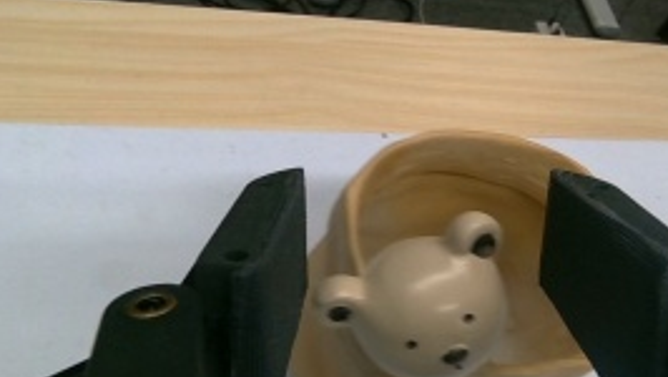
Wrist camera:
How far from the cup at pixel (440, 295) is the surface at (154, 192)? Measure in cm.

approx 14.6 centimetres

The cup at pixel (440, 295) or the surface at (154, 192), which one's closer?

It looks like the cup at pixel (440, 295) is nearer.

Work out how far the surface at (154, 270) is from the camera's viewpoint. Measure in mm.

Estimated at 192 millimetres.

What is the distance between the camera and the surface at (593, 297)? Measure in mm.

About 84 millimetres.

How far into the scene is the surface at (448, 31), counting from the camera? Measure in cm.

About 31.8 centimetres.

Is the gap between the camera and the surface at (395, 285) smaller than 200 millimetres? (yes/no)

Yes.

